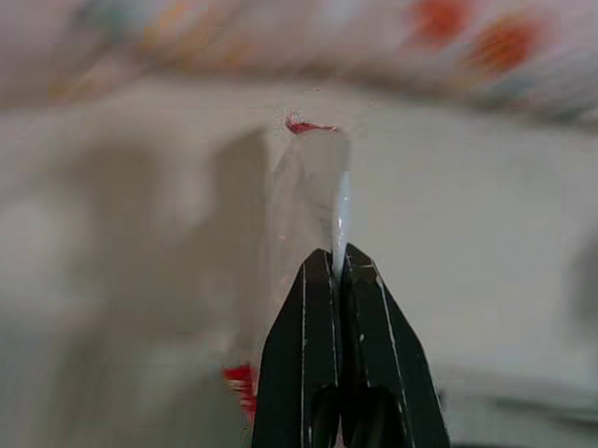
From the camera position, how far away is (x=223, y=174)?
0.820 feet

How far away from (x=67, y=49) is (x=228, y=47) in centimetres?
7.7

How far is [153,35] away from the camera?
0.645ft

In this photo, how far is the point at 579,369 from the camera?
28.1cm

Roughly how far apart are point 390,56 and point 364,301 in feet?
0.624

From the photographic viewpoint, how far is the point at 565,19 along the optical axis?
212mm

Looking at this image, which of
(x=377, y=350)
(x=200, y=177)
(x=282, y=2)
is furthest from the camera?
(x=200, y=177)

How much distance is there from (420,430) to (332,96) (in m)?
0.231

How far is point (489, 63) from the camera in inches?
9.31

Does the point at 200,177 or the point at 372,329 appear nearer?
the point at 372,329

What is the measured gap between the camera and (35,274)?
0.798ft

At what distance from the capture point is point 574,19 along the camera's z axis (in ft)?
0.702

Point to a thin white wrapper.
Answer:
[311,194]

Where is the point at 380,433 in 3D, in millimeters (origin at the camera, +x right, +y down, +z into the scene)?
(13, 34, 66)

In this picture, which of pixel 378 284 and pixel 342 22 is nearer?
pixel 378 284

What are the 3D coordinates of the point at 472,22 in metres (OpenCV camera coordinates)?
(0.090, -0.105, 0.207)

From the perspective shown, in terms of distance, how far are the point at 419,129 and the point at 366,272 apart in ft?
0.675

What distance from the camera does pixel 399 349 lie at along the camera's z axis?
7.2cm
